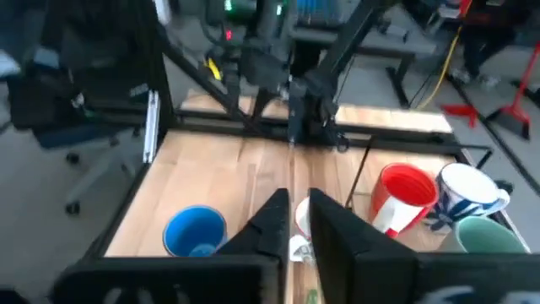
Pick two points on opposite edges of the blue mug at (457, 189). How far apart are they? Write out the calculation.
Real size ≈ 8.6 cm
Endpoints: (447, 164), (469, 216)
Apparent size = √((469 - 447)² + (216 - 164)²) = 56 px
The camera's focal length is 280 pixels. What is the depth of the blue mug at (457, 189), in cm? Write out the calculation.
Depth = focal length × real size / apparent size = 280 × 8.6 / 56 = 43.0 cm
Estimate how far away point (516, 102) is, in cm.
245.1
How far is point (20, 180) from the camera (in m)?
1.504
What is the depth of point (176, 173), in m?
0.597
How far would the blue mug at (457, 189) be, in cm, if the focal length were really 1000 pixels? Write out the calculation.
Depth = focal length × real size / apparent size = 1000 × 8.6 / 56 = 153.6 cm
